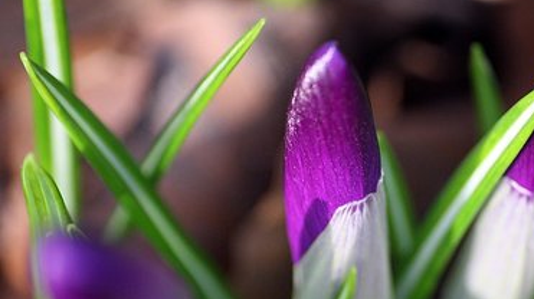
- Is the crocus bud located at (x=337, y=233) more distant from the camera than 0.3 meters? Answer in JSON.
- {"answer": false}
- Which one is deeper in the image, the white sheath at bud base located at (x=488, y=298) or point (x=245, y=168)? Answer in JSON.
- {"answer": "point (x=245, y=168)"}
